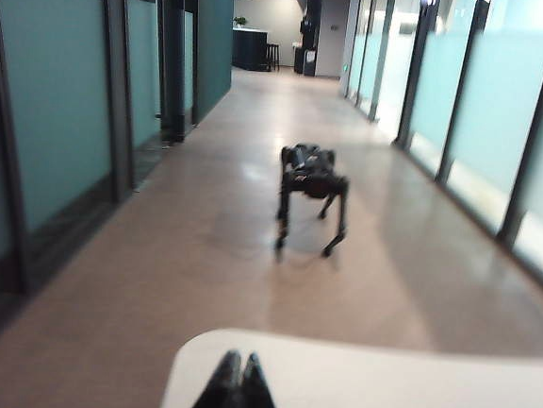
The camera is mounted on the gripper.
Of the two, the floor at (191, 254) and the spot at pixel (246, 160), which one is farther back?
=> the spot at pixel (246, 160)
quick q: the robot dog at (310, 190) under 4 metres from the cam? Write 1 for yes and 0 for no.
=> 1
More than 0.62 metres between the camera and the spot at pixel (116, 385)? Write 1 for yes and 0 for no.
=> 1
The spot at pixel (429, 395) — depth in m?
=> 0.39 metres
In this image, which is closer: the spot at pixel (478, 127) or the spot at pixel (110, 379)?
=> the spot at pixel (110, 379)
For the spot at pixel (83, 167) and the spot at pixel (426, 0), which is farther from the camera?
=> the spot at pixel (426, 0)
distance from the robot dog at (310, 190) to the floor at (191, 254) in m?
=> 0.68 metres
